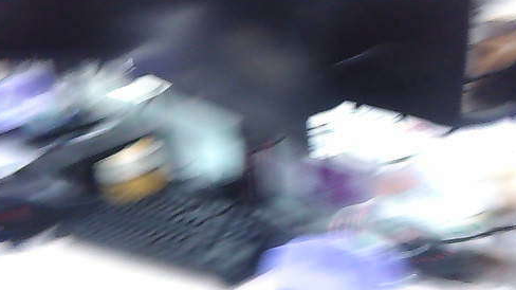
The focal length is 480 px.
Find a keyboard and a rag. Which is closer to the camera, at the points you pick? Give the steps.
Keyboard: at (173, 231), depth ≈ 79.3 cm
Rag: at (333, 268), depth ≈ 71.0 cm
Depths: 71.0 < 79.3
Closer: rag
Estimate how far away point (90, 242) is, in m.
0.813
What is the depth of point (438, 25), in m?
0.657
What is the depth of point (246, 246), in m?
0.741
